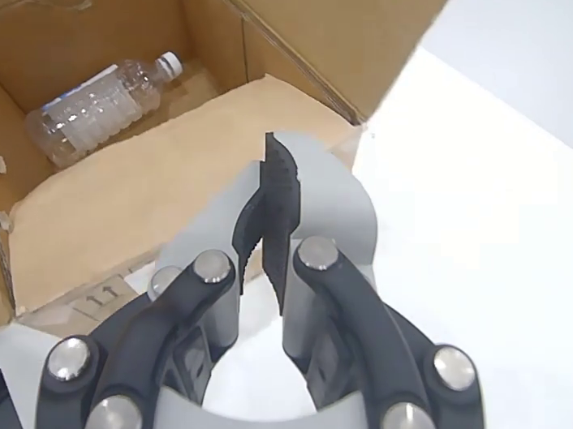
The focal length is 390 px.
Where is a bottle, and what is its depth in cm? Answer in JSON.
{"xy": [70, 126], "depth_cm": 40.1}
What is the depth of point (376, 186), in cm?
41.4
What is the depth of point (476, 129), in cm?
44.1
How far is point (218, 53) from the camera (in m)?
0.421
